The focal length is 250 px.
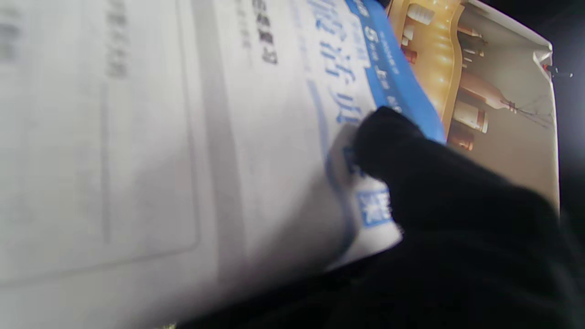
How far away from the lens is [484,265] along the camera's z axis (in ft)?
0.161

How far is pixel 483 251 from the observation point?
50 mm

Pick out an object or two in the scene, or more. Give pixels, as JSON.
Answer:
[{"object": "cover", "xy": [228, 137]}]
